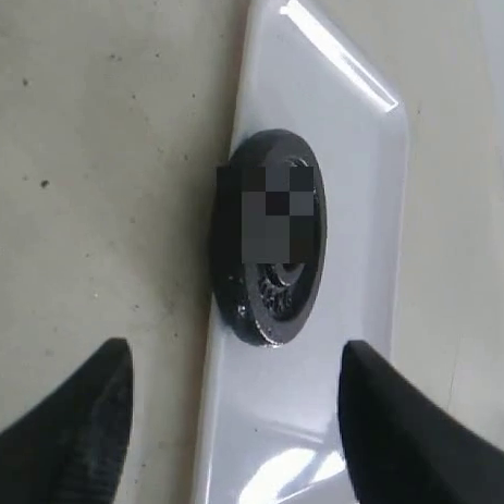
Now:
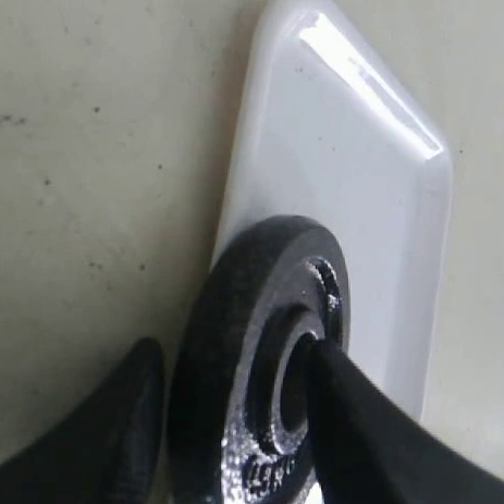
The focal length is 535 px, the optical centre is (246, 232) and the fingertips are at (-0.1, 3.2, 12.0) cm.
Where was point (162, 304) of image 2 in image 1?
[199, 183]
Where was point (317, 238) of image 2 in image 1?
[294, 143]
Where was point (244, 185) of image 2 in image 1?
[246, 110]
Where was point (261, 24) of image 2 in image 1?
[253, 2]
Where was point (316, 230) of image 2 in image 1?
[293, 138]
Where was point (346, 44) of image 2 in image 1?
[314, 19]
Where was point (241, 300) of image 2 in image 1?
[246, 178]
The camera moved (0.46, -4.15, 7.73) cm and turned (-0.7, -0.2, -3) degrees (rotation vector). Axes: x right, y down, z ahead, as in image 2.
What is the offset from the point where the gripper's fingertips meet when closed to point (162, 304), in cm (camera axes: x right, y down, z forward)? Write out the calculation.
In image 1: (199, 183)
Lens distortion: small
Corrected for the turn = (199, 183) rotated by (0.7, 0.2, 3) degrees = (204, 174)
Shift in y = 174 - 304 = -130 px
Pixels from centre = 174 - 232 = -58 px
Depth = (focal length * move down - pixels from centre * move ahead) / shift = (535 * (-4.15) - (-58) * 7.73) / (-130) = (-2220.25 - (-448.34)) / (-130) = -1771.91 / (-130) = 13.6 cm
Right of the camera = (x - centre x) * depth / focal length = (162 - 246) * 13.6 / 535 = -2.1 cm
Down from the camera = (y - centre y) * depth / focal length = (304 - 232) * 13.6 / 535 = 1.8 cm
Offset = (right, down, depth) - fingertips = (-2.1, 1.8, 13.6) - (-0.1, 3.2, 12.0) = (-2.0, -1.4, 1.6) cm
Between the fingers? no
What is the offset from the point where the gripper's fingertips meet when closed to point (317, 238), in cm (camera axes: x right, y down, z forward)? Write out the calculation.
In image 1: (294, 143)
Lens distortion: small
Corrected for the turn = (294, 143) rotated by (0.7, 0.2, 3) degrees = (301, 139)
Shift in y = 139 - 238 = -99 px
Pixels from centre = 139 - 232 = -93 px
Depth = (focal length * move down - pixels from centre * move ahead) / shift = (535 * (-4.15) - (-93) * 7.73) / (-99) = (-2220.25 - (-718.89)) / (-99) = -1501.36 / (-99) = 15.2 cm
Right of the camera = (x - centre x) * depth / focal length = (317 - 246) * 15.2 / 535 = 2.0 cm
Down from the camera = (y - centre y) * depth / focal length = (238 - 232) * 15.2 / 535 = 0.2 cm
Offset = (right, down, depth) - fingertips = (2.0, 0.2, 15.2) - (-0.1, 3.2, 12.0) = (2.1, -3.0, 3.2) cm
Between the fingers? no
